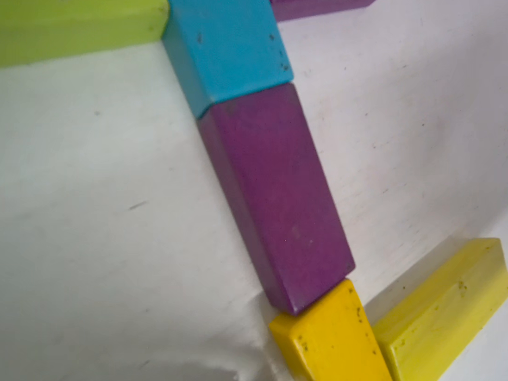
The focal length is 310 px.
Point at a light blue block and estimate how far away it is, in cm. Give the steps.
Position in the image: (223, 44)
Edge pixels: (164, 43), (271, 8)
Size in the image = √((271 - 164)² + (43 - 8)²) = 113 px
Physical size ≈ 3.0 cm
Depth = focal length · physical size / size in the image = 310 · 3.0 / 113 = 8.2 cm
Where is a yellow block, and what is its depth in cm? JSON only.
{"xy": [328, 345], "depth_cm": 9.9}
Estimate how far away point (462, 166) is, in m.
0.16
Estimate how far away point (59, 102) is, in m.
0.07
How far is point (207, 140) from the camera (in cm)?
8.8
